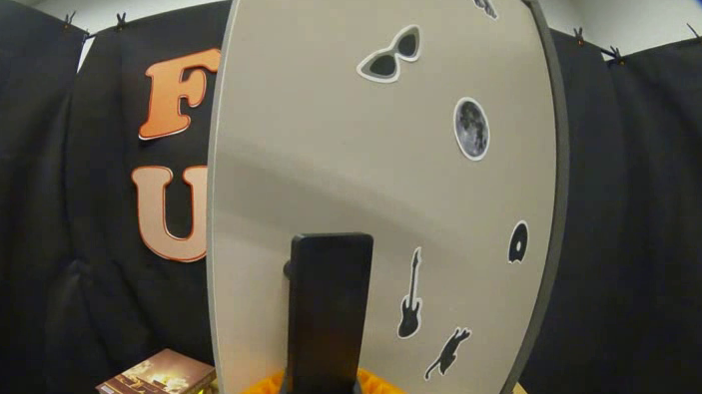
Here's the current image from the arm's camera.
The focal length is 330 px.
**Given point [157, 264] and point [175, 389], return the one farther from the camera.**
point [157, 264]

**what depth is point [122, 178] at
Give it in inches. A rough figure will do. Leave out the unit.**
30

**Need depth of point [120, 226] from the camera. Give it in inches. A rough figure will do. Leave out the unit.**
29

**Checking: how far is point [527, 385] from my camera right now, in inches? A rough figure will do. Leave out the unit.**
32

